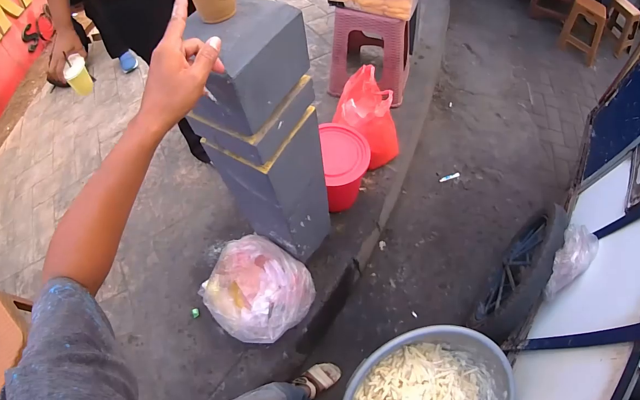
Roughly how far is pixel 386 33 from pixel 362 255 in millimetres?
867

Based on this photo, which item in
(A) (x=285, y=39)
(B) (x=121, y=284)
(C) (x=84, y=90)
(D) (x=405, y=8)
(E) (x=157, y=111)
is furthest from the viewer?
(B) (x=121, y=284)

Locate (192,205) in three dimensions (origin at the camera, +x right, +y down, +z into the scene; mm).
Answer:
(-523, 31, 1316)

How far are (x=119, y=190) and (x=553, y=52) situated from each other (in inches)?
112.62

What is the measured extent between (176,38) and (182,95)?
0.209ft

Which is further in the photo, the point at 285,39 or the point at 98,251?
the point at 285,39

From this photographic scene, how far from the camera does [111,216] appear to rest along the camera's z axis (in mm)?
302

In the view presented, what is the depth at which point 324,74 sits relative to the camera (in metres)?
1.669

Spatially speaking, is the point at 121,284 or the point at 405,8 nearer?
the point at 405,8

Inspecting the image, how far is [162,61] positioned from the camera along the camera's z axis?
289 mm

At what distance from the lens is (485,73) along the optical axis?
1955 millimetres

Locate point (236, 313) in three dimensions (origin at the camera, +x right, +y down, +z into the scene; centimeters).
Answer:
(-26.4, 37.5, 103.5)

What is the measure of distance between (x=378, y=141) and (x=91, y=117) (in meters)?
1.651

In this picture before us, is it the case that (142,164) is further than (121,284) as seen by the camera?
No

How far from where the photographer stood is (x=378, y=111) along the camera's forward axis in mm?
1055

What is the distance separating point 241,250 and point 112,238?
66.5 cm

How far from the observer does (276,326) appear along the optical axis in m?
0.943

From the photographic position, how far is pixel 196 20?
0.440 meters

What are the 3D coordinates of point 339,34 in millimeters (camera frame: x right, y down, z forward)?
(89, -670, 1256)

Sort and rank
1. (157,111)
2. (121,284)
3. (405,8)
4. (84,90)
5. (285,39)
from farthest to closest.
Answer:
(121,284), (405,8), (84,90), (285,39), (157,111)

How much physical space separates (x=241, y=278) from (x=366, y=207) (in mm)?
533

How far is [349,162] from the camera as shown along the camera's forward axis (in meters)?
1.080

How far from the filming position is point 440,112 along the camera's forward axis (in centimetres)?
181.0
